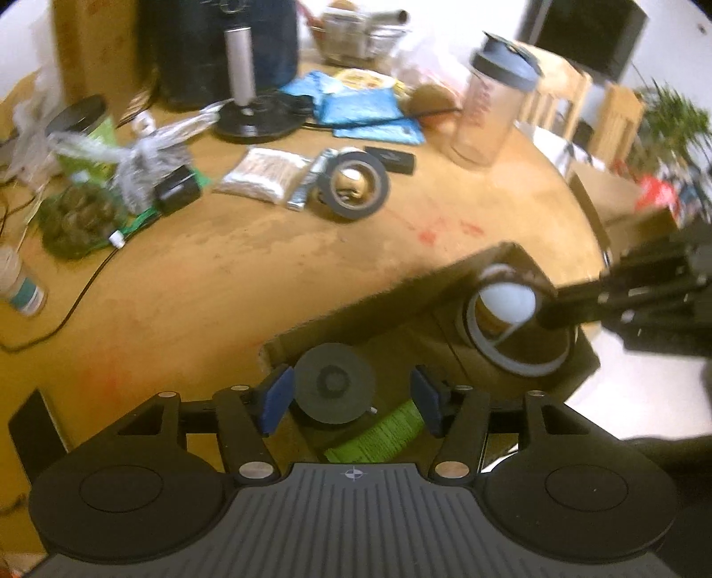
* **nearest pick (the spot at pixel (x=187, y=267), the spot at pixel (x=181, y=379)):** the spot at pixel (x=181, y=379)
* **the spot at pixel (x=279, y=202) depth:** 36.5 centimeters
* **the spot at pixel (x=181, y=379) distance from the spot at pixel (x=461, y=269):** 25.6 centimeters
